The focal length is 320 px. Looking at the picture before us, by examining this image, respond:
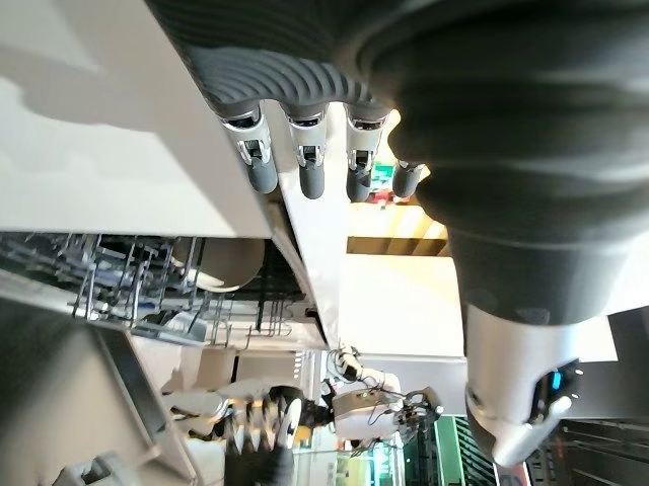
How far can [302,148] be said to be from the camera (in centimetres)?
13.6

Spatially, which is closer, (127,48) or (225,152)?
(127,48)

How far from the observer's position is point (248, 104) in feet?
0.318

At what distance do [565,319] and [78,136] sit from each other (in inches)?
8.40

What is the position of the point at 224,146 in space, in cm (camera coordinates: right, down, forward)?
(-5.5, -5.9, 16.3)

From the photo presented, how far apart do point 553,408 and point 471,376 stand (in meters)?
0.019

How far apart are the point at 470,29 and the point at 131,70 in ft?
0.440

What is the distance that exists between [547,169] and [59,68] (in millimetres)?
172

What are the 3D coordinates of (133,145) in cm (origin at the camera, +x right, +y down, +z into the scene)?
(-10.3, -6.0, 16.5)

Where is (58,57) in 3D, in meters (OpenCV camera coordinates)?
(-0.105, -0.078, 0.120)

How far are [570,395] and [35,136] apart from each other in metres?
0.245

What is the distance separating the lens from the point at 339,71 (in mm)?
68

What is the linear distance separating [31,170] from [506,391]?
0.860 feet

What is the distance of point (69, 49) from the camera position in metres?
0.117

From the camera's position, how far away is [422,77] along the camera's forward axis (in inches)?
2.01

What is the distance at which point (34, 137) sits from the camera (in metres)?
0.163

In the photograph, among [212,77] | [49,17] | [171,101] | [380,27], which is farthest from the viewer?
[171,101]

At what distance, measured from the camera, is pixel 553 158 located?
46mm

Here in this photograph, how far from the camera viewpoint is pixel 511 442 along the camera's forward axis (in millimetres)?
88

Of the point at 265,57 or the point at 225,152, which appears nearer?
the point at 265,57

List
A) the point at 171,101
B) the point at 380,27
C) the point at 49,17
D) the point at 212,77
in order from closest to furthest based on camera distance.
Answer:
1. the point at 380,27
2. the point at 212,77
3. the point at 49,17
4. the point at 171,101

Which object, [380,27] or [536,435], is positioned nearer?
[380,27]

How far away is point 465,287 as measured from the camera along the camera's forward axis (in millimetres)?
71
